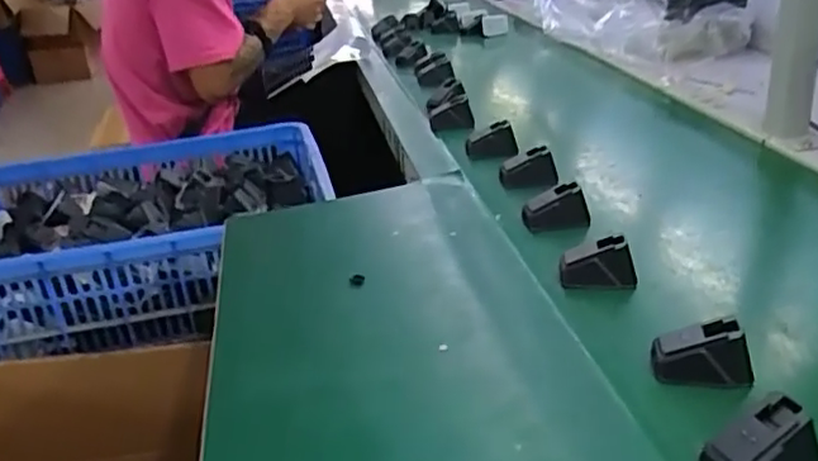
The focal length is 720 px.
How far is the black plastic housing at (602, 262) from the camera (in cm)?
65.0
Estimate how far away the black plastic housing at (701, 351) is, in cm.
52.4
